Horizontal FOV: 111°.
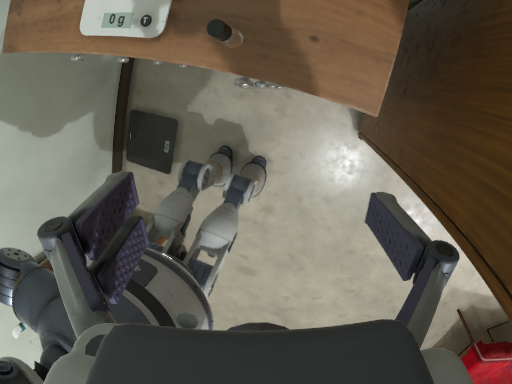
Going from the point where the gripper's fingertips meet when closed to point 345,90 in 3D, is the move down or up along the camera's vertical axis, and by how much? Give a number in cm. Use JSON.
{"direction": "up", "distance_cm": 13.2}

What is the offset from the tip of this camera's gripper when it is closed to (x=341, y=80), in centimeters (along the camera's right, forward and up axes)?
(10.4, 15.7, 14.4)

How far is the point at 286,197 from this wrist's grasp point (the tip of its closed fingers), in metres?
1.169

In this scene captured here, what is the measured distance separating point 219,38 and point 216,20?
2.1 cm

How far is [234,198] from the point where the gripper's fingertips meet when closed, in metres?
0.694

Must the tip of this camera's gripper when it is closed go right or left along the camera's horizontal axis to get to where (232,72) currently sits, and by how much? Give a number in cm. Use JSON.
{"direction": "left", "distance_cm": 2.9}

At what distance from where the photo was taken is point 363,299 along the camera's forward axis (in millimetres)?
1445

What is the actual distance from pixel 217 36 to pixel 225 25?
1.4 cm

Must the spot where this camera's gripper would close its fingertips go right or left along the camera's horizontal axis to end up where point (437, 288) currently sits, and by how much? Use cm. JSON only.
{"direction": "right", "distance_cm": 6.3}

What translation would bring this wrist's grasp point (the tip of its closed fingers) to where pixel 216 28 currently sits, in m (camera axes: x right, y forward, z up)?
(-0.039, 0.096, 0.173)

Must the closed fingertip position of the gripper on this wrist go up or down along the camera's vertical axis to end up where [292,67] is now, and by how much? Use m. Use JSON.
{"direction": "up", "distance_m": 0.160}

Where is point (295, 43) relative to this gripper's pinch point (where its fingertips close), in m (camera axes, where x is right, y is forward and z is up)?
(0.048, 0.150, 0.188)

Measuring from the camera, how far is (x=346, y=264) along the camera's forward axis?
54.01 inches

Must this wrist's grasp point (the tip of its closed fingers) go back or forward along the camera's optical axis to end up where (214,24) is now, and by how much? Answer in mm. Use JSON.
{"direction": "forward", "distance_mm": 94}

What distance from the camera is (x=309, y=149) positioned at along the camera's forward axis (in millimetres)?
1181

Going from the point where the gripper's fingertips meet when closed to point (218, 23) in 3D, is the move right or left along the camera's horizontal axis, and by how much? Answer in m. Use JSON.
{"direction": "left", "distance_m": 0.037}

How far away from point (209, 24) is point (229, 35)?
30 mm

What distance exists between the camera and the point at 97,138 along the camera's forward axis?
1.122 metres

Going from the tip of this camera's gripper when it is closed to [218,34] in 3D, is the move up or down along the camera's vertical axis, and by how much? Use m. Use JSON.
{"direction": "up", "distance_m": 0.166}

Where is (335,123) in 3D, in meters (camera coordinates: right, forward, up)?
(0.354, 1.113, 0.305)
